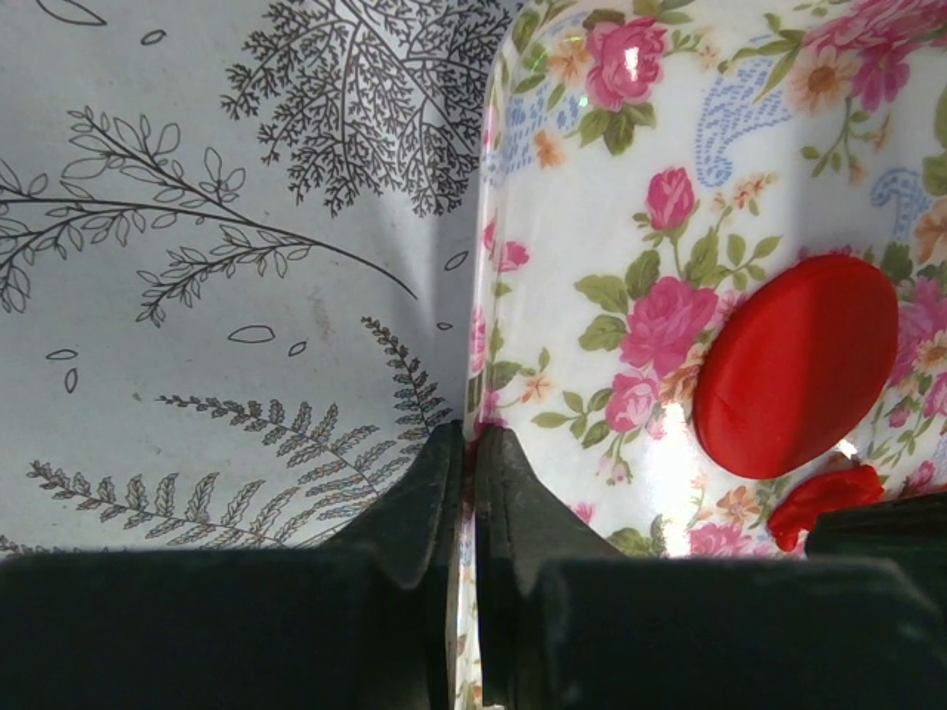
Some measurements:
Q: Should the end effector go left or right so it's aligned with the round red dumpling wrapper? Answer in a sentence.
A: The round red dumpling wrapper lies to the gripper's right.
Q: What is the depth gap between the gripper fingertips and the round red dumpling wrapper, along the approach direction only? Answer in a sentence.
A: The round red dumpling wrapper lies ahead of the gripper tips, along the gripper axis, by 2.6 cm.
